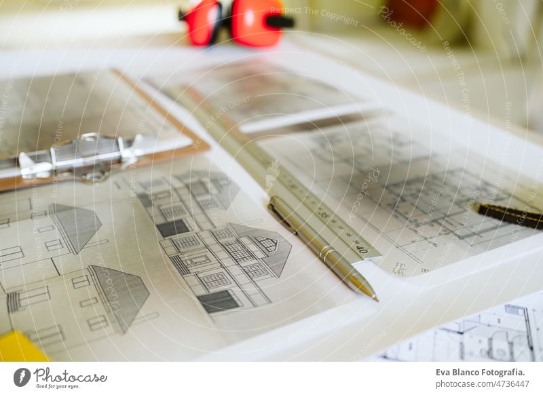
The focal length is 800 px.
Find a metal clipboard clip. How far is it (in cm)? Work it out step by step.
Position in the image: (83, 157)
Opposite edges: (18, 167), (151, 142)
Span in pixels = √((151 - 18)² + (167 - 142)²) = 135 px
True span ≈ 12.4 cm
Depth = focal length · true span / span in pixels = 800 · 12.4 / 135 = 73.5 cm
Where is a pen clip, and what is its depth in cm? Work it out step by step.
Position in the image: (279, 216)
Opposite edges: (269, 203), (294, 234)
Span in pixels = √((294 - 269)² + (234 - 203)²) = 40 px
True span ≈ 3.3 cm
Depth = focal length · true span / span in pixels = 800 · 3.3 / 40 = 66.0 cm
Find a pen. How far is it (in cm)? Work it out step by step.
Position in the image: (321, 248)
Opposite edges: (269, 200), (378, 301)
Span in pixels = √((378 - 269)² + (301 - 200)²) = 149 px
True span ≈ 11.3 cm
Depth = focal length · true span / span in pixels = 800 · 11.3 / 149 = 60.7 cm
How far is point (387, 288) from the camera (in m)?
0.579
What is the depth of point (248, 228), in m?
0.642
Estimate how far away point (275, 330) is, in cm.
54.5
